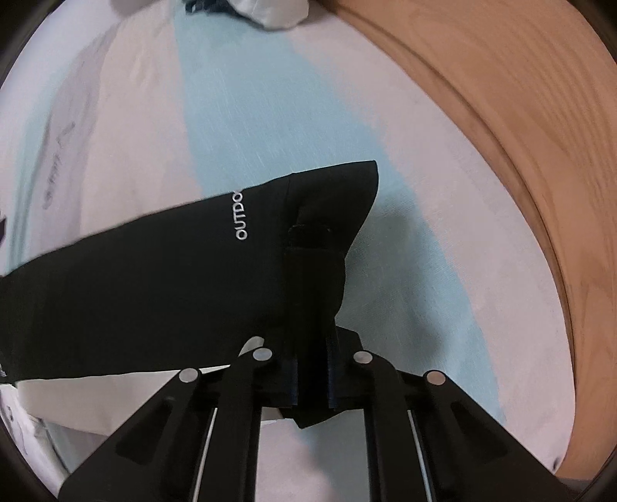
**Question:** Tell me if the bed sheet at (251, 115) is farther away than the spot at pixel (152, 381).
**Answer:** yes

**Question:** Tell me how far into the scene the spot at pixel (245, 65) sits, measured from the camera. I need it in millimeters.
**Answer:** 216

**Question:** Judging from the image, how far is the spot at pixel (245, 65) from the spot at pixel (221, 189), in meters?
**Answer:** 0.181

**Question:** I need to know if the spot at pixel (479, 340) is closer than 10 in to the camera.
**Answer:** yes

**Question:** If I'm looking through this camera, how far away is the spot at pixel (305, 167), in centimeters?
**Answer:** 18.3

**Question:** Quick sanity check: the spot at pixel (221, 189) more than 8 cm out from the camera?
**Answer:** yes

